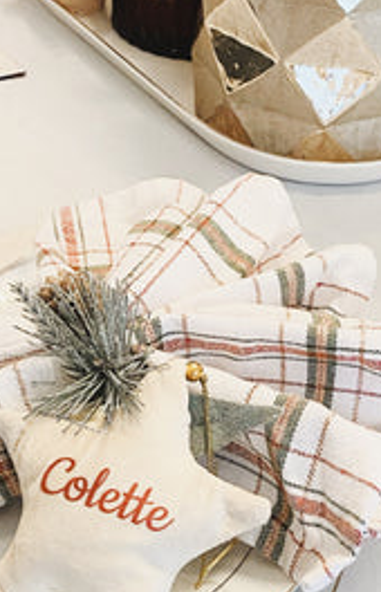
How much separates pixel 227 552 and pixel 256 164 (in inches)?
14.5

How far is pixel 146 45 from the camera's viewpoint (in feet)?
2.85

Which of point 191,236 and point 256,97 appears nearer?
point 191,236

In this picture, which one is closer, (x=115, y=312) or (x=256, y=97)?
(x=115, y=312)

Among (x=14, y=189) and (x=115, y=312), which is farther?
(x=14, y=189)

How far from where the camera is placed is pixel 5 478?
0.45 metres

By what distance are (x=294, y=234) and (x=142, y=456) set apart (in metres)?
0.17

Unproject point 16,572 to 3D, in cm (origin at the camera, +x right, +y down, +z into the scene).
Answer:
(-6, 10, 40)

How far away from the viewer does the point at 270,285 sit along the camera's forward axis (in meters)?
0.49

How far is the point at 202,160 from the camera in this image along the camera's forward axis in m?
0.77

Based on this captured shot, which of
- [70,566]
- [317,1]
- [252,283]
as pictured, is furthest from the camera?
[317,1]

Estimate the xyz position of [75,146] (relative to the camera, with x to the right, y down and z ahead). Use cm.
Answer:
(-8, -10, 77)

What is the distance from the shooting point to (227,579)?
1.43 ft

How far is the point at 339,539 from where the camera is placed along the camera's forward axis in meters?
0.42

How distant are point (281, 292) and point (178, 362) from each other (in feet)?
0.24

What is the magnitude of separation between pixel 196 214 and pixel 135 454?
155mm

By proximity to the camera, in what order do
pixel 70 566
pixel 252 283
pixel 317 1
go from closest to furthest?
pixel 70 566
pixel 252 283
pixel 317 1

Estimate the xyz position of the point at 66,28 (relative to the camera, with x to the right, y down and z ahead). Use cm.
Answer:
(-10, -21, 91)

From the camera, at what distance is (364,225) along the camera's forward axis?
0.73 metres

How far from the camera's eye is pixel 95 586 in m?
0.39

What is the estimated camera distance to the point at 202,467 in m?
0.43

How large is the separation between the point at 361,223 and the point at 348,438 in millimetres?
322

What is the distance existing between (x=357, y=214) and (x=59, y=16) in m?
0.32
